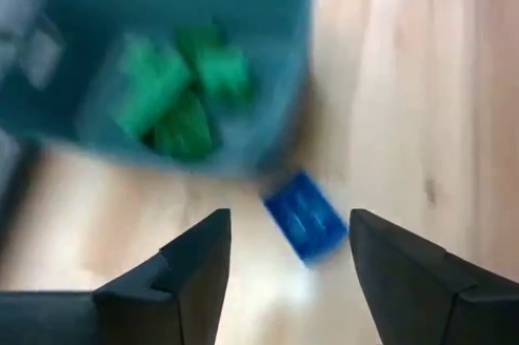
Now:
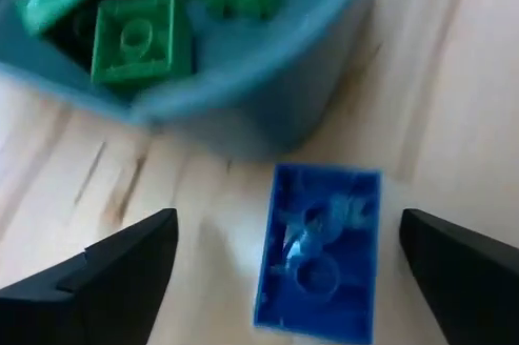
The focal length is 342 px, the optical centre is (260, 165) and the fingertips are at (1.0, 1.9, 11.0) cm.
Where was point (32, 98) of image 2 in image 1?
[115, 170]
